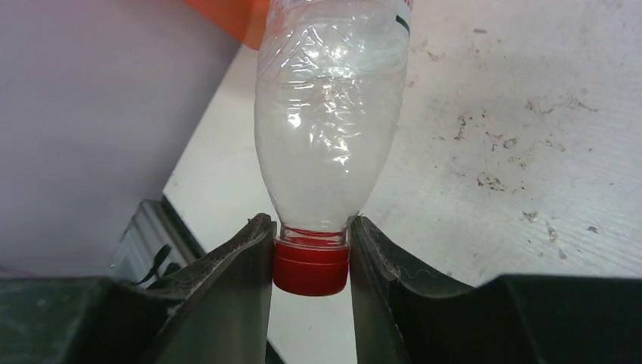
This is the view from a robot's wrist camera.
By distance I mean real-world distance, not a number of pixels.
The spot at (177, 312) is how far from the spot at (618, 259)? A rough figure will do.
24cm
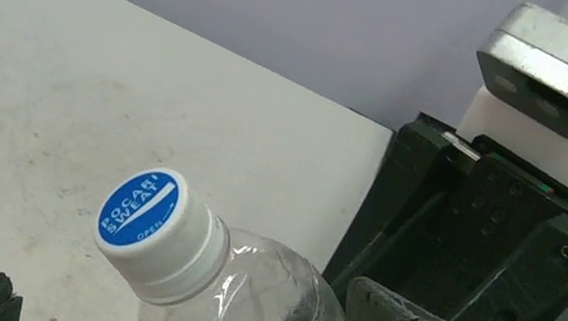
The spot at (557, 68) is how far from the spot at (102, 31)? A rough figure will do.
63cm
